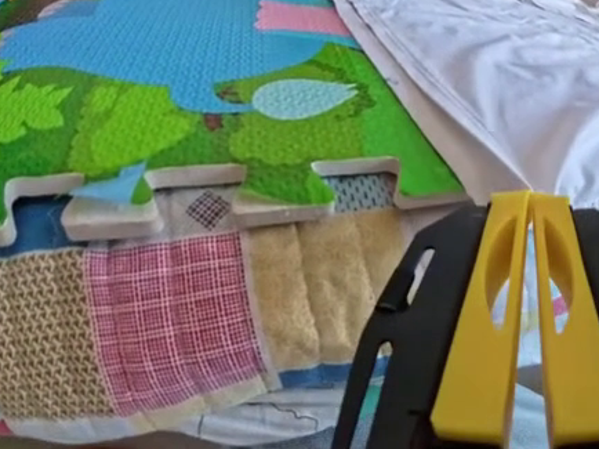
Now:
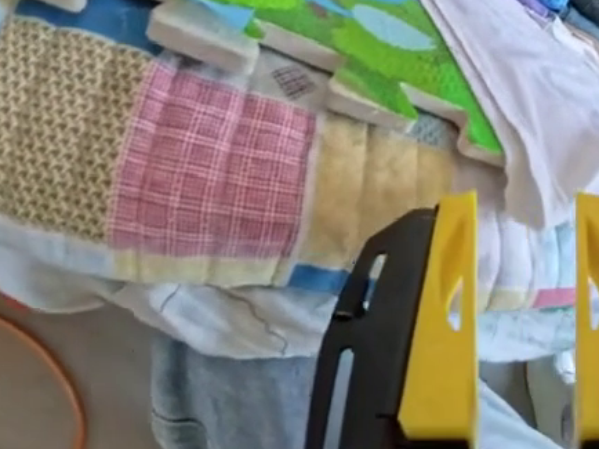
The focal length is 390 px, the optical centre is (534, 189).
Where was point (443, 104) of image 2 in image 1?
[369, 161]
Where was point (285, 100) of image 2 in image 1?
[205, 233]
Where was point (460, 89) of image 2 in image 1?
[392, 131]
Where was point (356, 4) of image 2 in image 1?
[258, 89]
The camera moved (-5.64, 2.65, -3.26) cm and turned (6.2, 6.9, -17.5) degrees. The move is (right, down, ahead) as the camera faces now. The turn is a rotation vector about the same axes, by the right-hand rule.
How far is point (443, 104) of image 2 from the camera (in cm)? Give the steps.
In image 1: (369, 161)
Lens distortion: too large to triangulate
Depth ≈ 23.0 cm
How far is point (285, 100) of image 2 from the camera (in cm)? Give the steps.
In image 1: (205, 233)
Lens distortion: too large to triangulate
Depth ≈ 15.8 cm
